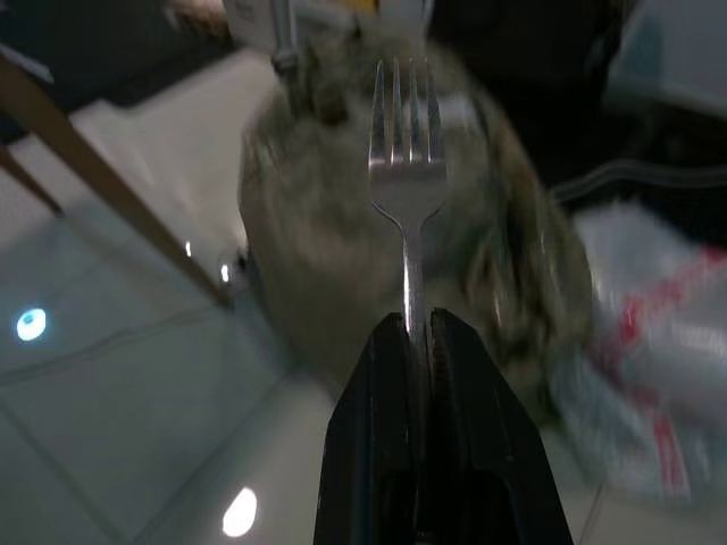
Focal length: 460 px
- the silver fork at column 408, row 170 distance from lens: 138 mm
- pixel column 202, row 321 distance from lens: 1007 mm
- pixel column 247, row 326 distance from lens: 992 mm
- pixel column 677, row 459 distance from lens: 725 mm
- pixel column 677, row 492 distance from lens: 733 mm
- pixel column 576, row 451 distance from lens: 803 mm
